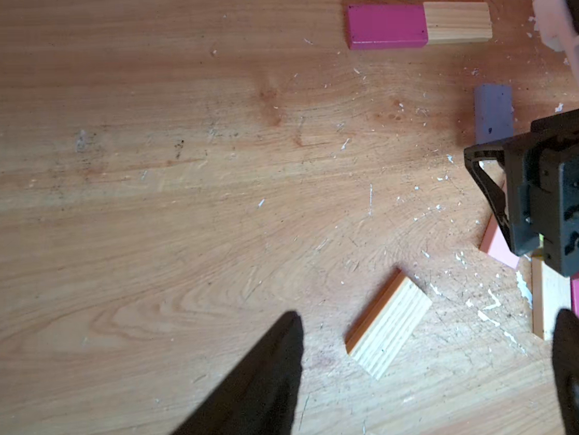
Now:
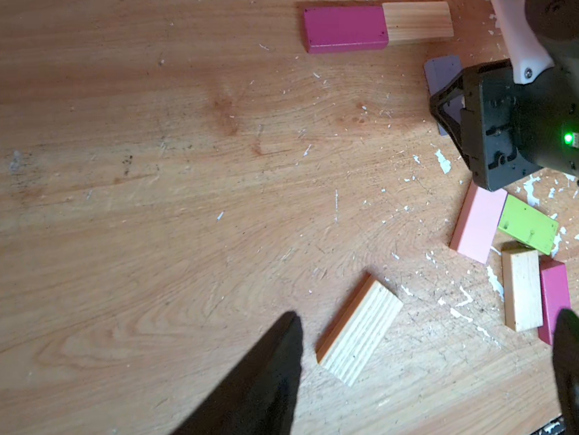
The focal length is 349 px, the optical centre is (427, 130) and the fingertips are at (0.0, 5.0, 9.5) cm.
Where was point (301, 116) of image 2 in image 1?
[341, 110]
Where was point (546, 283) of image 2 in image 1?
[576, 293]
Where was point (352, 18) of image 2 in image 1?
[393, 17]
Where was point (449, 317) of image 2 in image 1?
[476, 320]
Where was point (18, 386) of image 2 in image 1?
[75, 350]
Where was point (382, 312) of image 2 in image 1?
[411, 308]
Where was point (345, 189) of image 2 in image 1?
[379, 184]
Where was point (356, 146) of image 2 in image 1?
[392, 143]
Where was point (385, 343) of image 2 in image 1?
[413, 340]
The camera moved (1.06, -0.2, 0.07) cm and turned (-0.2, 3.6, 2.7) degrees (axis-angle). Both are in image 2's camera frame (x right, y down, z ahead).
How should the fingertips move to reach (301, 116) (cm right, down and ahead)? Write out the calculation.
Same point in image 1: (341, 110)
Lens distortion: small
Corrected for the turn = (341, 110) rotated by (0.2, -3.6, -2.7) degrees = (316, 113)
Disparity in x = 316 - 301 = 15 px
Pixels from centre = 316 - 427 = -111 px
Depth = (focal length * move right - pixels from centre * move ahead) / disparity = (349 * 1.06 - (-111) * 0.07) / 15 = (369.94 - (-7.77)) / 15 = 377.71 / 15 = 25.2 cm
Right of the camera = (x - centre x) * depth / focal length = (301 - 427) * 25.2 / 349 = -9.1 cm
Down from the camera = (y - centre y) * depth / focal length = (116 - 130) * 25.2 / 349 = -1.0 cm
Offset = (right, down, depth) - fingertips = (-9.1, -1.0, 25.2) - (0.0, 5.0, 9.5) = (-9.1, -6.0, 15.7) cm
Would the fingertips close on that exact spot? no
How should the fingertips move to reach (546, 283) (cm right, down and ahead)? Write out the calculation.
Same point in image 1: (576, 293)
Lens distortion: small
Corrected for the turn = (576, 293) rotated by (0.2, -3.6, -2.7) degrees = (558, 281)
Disparity in x = 558 - 546 = 12 px
Pixels from centre = 558 - 427 = 131 px
Depth = (focal length * move right - pixels from centre * move ahead) / disparity = (349 * 1.06 - 131 * 0.07) / 12 = (369.94 - 9.17) / 12 = 360.77 / 12 = 30.1 cm
Right of the camera ≈ 10.3 cm
Down from the camera ≈ 12.3 cm
Offset = (right, down, depth) - fingertips = (10.3, 12.3, 30.1) - (0.0, 5.0, 9.5) = (10.3, 7.3, 20.6) cm
Would the fingertips close on that exact spot? no
